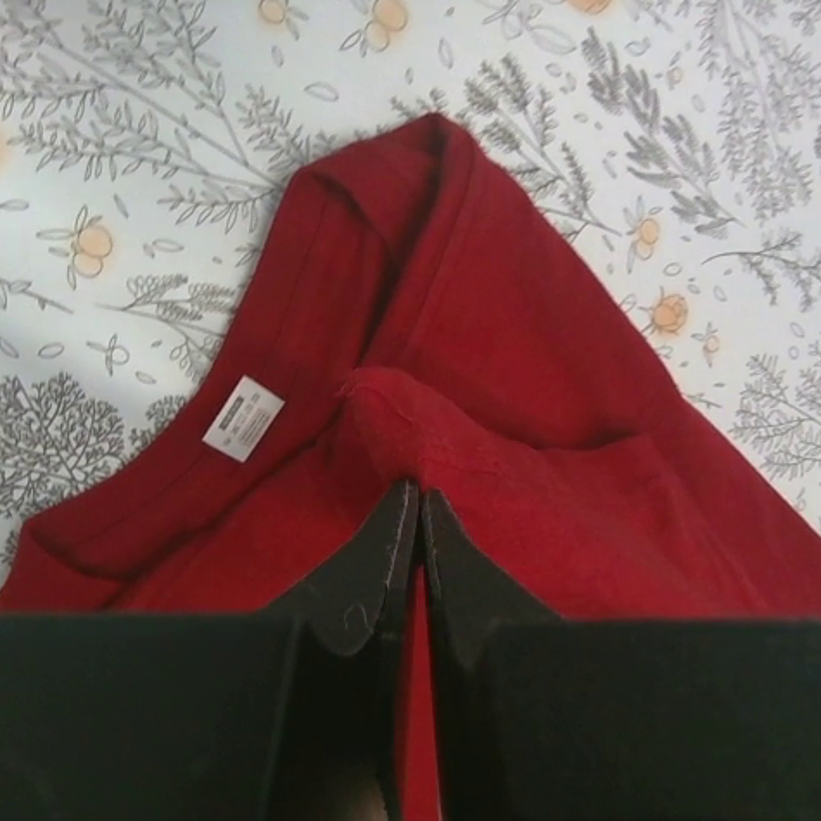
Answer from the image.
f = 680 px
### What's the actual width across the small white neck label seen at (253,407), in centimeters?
1.7 cm

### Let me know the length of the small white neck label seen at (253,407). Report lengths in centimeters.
2.6 cm

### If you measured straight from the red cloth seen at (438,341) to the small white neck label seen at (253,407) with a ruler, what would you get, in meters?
0.071 m

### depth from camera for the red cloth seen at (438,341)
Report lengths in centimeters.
25.1 cm

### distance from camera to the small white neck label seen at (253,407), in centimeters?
23.1 cm

